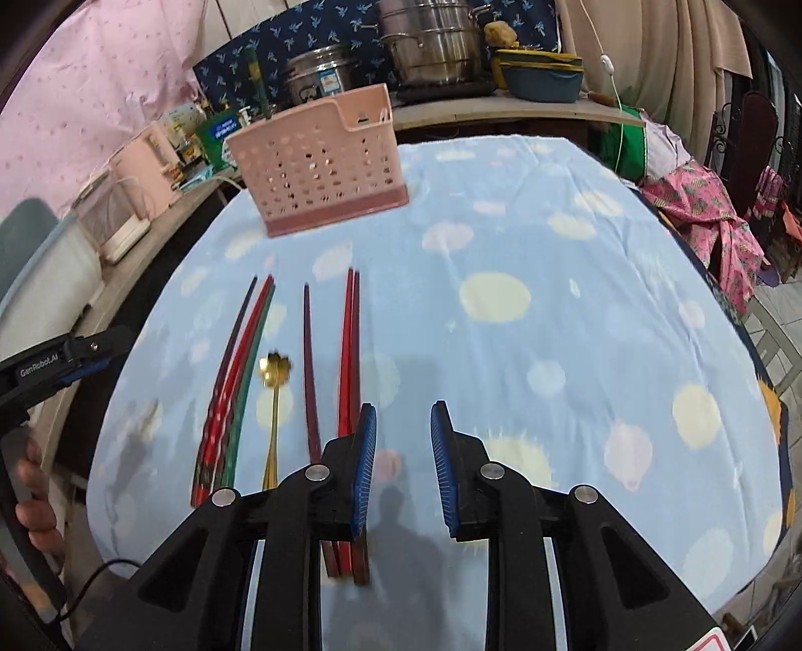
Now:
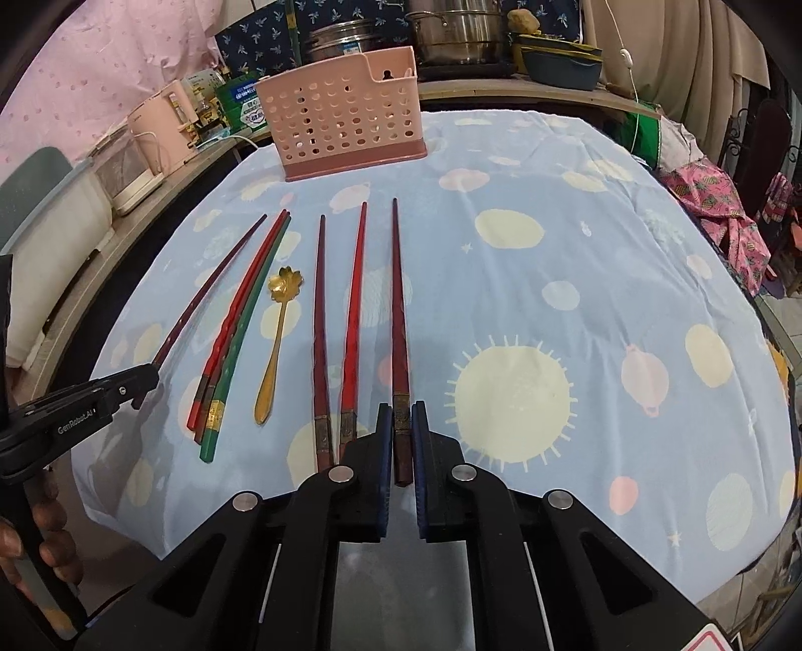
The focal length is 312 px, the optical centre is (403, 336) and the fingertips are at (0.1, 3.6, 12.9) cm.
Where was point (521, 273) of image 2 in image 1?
[507, 355]
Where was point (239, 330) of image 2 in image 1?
[236, 419]
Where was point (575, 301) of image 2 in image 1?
[560, 385]
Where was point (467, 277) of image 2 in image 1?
[453, 363]
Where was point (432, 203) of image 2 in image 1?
[416, 269]
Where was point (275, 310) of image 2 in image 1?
[268, 398]
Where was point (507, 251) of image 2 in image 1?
[493, 327]
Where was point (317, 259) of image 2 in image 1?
[304, 339]
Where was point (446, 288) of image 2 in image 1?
[432, 378]
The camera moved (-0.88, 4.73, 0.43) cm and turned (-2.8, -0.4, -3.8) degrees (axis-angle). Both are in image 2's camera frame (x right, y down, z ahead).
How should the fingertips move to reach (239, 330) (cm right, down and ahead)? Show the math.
Same point in image 1: (236, 419)
Lens distortion: too large to triangulate
Estimated depth ≈ 20.0 cm
Right of the camera ≈ -11.6 cm
Down from the camera ≈ -0.4 cm
From the fingertips = (right, down, depth) - fingertips = (-11.6, -0.4, 20.0) - (0.1, 3.6, 12.9) = (-11.7, -4.0, 7.1) cm
Between the fingers? no
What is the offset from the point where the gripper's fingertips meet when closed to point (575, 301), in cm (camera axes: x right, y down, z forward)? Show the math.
Same point in image 1: (560, 385)
Lens distortion: too large to triangulate
Estimated depth ≈ 16.9 cm
Right of the camera ≈ 10.5 cm
Down from the camera ≈ -2.1 cm
From the fingertips = (right, down, depth) - fingertips = (10.5, -2.1, 16.9) - (0.1, 3.6, 12.9) = (10.4, -5.7, 4.0) cm
Between the fingers? no
